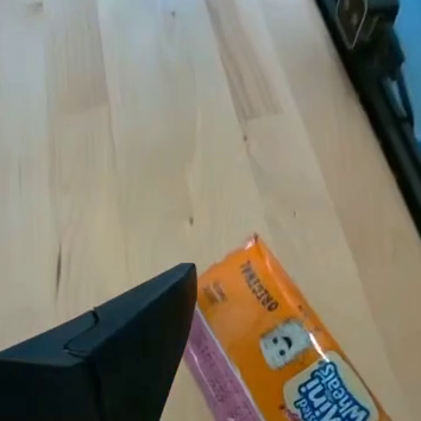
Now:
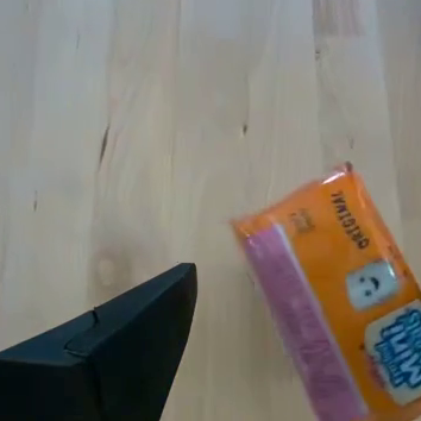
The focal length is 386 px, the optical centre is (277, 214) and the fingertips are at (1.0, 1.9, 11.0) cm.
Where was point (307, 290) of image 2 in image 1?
[224, 358]
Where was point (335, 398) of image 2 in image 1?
out of view
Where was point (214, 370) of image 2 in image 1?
out of view
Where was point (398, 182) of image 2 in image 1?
[345, 234]
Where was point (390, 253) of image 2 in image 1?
[300, 312]
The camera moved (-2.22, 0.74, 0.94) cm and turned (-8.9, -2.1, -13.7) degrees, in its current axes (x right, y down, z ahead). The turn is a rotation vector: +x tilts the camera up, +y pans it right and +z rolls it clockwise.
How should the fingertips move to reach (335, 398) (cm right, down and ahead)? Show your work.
In image 1: out of view, so can't triangulate
Depth by eye ≈ 10.1 cm
Right of the camera = (x - centre x) × depth / focal length = (335 - 277) × 10.1 / 386 = 1.5 cm
Down from the camera = (y - centre y) × depth / focal length = (398 - 214) × 10.1 / 386 = 4.8 cm
From the fingertips = (right, down, depth) - fingertips = (1.5, 4.8, 10.1) - (1.0, 1.9, 11.0) = (0.5, 2.9, -0.9) cm
Would closing now pinch that exact spot? no
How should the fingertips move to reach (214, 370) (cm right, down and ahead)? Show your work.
In image 1: out of view, so can't triangulate
Depth by eye ≈ 21.3 cm
Right of the camera = (x - centre x) × depth / focal length = (214 - 277) × 21.3 / 386 = -3.5 cm
Down from the camera = (y - centre y) × depth / focal length = (370 - 214) × 21.3 / 386 = 8.6 cm
From the fingertips = (right, down, depth) - fingertips = (-3.5, 8.6, 21.3) - (1.0, 1.9, 11.0) = (-4.5, 6.7, 10.3) cm
Would closing now pinch that exact spot? no
